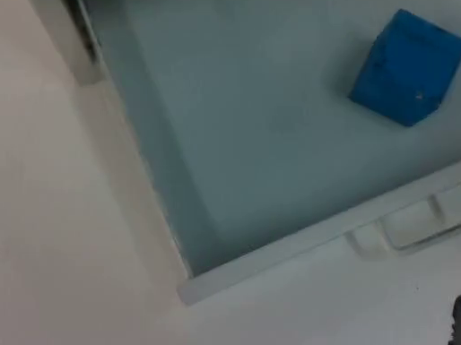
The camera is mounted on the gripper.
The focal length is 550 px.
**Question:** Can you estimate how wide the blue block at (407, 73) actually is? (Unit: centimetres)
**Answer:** about 5.5cm

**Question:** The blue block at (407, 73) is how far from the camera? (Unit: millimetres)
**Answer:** about 346mm

